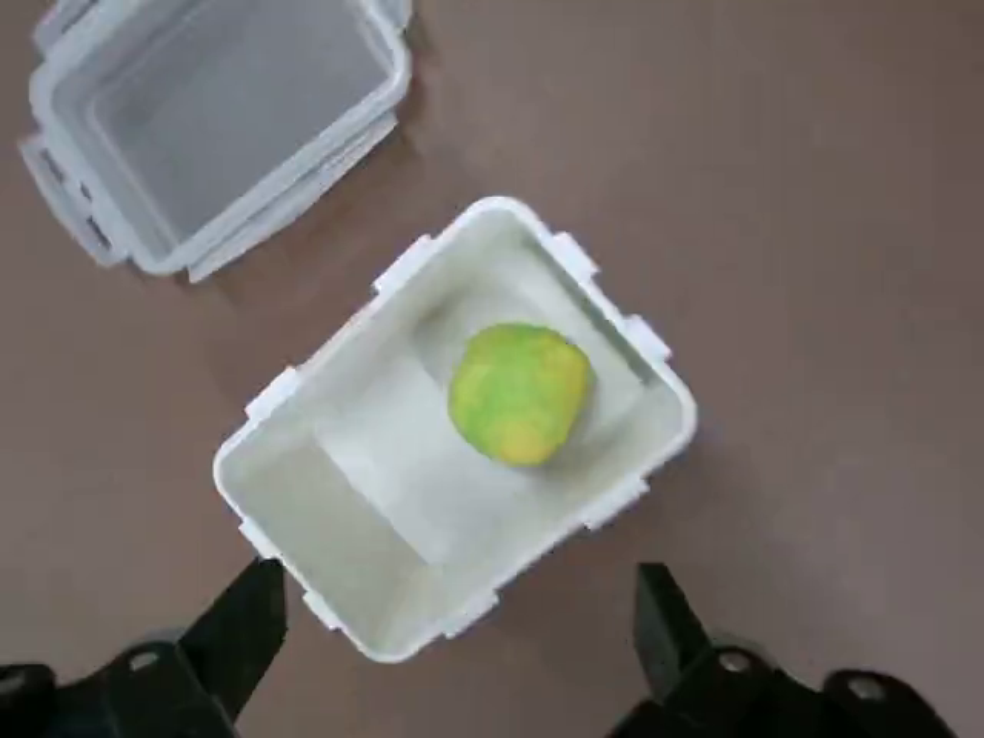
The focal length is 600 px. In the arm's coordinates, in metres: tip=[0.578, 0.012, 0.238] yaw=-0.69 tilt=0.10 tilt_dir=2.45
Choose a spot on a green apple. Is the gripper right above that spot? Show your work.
Green apple: pixel (520, 392)
Where the gripper would land: (518, 427)
Gap right in the picture ≈ 0.000 m
Gap up in the picture ≈ 0.020 m
Picture right, in the arm's axes = (cos(yaw), sin(yaw)) = (cos(-0.69), sin(-0.69)) = (0.771, -0.637)
Picture up, in the arm's axes = (-sin(yaw), cos(yaw)) = (0.637, 0.771)
Move = gap right × picture right + gap up × picture up = 0.000 × (0.771, -0.637) + 0.020 × (0.637, 0.771) = (0.013, 0.015) m
Goal = tip + move = (0.578, 0.012) + (0.013, 0.015) = (0.591, 0.027) m
Distance to move = √(0.013² + 0.015²) = 0.01985 m
Lined up (within 0.02 m)? 0.01985 < 0.02, so yes
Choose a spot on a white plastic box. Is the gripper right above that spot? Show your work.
White plastic box: pixel (365, 319)
Where the gripper would land: (518, 427)
Gap right in the picture ≈ -0.072 m
Gap up in the picture ≈ 0.062 m
Picture right, in the arm's axes = (cos(yaw), sin(yaw)) = (cos(-0.69), sin(-0.69)) = (0.771, -0.637)
Picture up, in the arm's axes = (-sin(yaw), cos(yaw)) = (0.637, 0.771)
Move = gap right × picture right + gap up × picture up = -0.072 × (0.771, -0.637) + 0.062 × (0.637, 0.771) = (-0.016, 0.094) m
Goal = tip + move = (0.578, 0.012) + (-0.016, 0.094) = (0.562, 0.106) m
Distance to move = √((-0.016)² + 0.094²) = 0.095 m
Lined up (within 0.02 m)? 0.095 ≥ 0.02, so no
